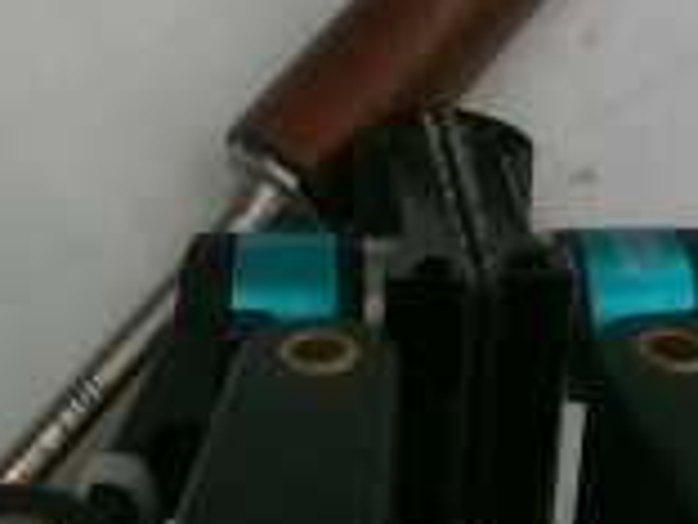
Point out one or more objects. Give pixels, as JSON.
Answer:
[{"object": "shaft", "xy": [127, 373]}]

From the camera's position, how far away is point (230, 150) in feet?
0.311

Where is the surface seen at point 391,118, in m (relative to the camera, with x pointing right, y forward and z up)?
(0.004, 0.093, 0.014)

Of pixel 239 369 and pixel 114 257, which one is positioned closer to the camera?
pixel 239 369

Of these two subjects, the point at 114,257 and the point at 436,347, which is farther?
the point at 114,257

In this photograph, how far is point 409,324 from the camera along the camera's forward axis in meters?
0.075

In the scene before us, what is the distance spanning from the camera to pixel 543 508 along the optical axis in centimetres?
8.1

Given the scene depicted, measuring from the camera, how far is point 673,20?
123 millimetres

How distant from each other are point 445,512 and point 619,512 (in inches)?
0.62

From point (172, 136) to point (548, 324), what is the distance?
0.058 m

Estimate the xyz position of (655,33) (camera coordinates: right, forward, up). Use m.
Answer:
(0.039, 0.122, 0.029)

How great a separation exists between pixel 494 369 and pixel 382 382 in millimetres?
13

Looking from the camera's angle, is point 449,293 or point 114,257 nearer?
point 449,293

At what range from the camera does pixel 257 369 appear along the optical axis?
67 mm

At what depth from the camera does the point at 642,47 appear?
12.1cm

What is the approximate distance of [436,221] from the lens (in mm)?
80

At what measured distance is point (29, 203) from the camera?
0.367ft
